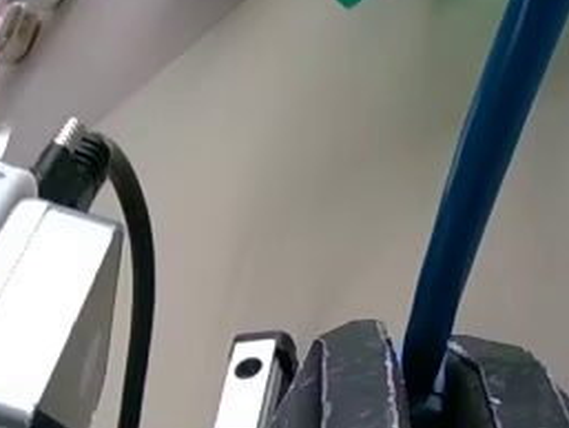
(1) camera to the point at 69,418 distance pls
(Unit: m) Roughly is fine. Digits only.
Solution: 0.11
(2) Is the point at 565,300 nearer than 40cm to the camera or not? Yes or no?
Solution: yes
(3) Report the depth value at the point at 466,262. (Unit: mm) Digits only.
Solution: 83
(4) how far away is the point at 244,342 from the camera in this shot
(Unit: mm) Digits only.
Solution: 181
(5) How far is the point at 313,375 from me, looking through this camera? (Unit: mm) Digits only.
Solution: 87
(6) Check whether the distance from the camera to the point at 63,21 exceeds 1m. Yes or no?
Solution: no
